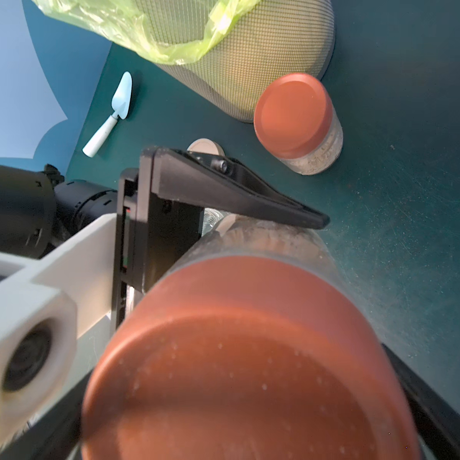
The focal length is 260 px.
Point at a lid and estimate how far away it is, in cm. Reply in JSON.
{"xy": [292, 120], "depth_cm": 26.6}
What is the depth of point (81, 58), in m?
0.636
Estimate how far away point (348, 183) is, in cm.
33.8
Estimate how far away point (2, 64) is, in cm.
54.9
